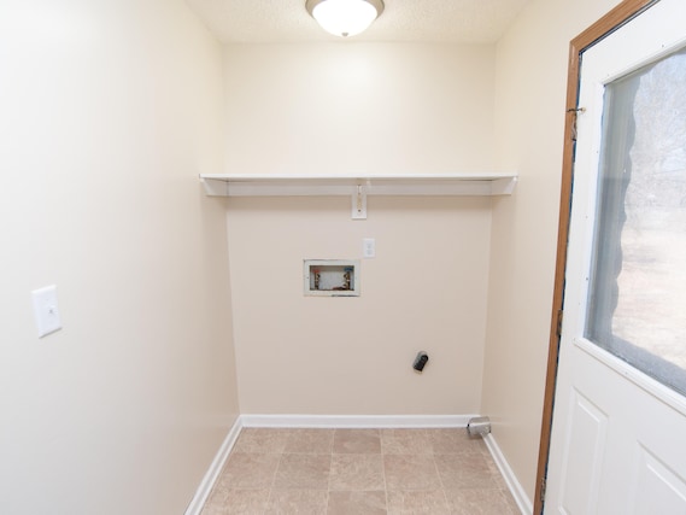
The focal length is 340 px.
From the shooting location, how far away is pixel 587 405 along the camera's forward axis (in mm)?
1205

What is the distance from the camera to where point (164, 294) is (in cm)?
142

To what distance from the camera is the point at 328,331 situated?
2250mm

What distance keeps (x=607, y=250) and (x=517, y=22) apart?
132 centimetres

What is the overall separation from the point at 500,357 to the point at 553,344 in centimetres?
61

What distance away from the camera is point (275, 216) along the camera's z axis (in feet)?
7.02

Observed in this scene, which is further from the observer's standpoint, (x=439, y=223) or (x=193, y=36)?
(x=439, y=223)

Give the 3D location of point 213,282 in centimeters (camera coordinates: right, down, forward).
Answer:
(-74, 15, 194)

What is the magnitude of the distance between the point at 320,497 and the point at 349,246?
1390 millimetres

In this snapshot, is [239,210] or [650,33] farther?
[239,210]

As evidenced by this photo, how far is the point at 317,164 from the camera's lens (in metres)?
2.12

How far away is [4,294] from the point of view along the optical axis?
76 cm

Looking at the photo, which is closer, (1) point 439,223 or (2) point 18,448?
(2) point 18,448

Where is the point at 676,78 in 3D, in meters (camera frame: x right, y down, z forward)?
(0.89, -0.48, 0.88)

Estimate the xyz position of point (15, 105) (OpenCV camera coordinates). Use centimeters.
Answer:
(-75, -35, 78)

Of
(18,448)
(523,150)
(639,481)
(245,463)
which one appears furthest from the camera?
(245,463)

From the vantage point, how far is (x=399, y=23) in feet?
5.86

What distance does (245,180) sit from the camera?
204cm

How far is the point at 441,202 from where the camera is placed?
2.10 metres

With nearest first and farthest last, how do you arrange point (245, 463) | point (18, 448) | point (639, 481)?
point (18, 448) → point (639, 481) → point (245, 463)

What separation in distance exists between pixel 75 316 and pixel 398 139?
5.97 ft

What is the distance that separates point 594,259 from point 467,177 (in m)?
0.81

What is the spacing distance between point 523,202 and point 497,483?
1527 mm
